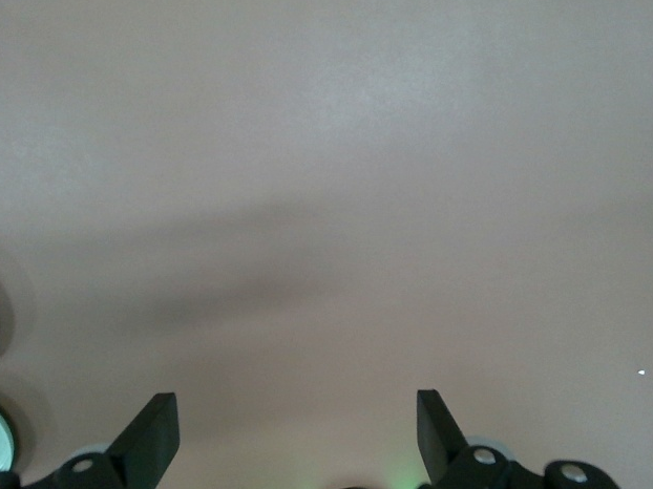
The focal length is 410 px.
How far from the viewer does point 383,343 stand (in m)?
0.59

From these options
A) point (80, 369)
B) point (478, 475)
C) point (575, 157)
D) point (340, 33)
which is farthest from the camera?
point (80, 369)

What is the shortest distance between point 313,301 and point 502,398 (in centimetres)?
33.3

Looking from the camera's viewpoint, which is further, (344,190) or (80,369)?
(80,369)

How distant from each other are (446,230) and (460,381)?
23.7 centimetres

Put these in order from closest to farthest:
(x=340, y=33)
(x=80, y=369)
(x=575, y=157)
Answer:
(x=340, y=33) < (x=575, y=157) < (x=80, y=369)

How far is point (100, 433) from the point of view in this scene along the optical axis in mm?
615

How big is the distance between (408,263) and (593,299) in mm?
281

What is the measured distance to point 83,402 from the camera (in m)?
0.60

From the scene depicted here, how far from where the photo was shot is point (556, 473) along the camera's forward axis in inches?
3.74

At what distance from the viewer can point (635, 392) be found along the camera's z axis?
0.63 m

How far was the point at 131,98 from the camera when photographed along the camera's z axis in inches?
19.94

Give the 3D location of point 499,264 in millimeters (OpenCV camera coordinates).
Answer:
(244, 29, 572)

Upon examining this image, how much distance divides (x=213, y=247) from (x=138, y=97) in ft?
0.69

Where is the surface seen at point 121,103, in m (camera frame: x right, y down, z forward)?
(-0.258, -0.178, 0.508)

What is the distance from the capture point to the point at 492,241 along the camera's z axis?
564 millimetres

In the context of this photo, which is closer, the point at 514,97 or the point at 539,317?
the point at 514,97

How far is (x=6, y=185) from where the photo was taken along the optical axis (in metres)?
0.53

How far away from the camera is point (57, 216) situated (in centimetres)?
53.8

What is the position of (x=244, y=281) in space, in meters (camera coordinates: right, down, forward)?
(-0.115, 0.052, 0.566)

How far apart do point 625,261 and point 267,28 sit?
1.910ft

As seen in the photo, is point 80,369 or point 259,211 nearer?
point 259,211

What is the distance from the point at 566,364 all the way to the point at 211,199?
57.6cm
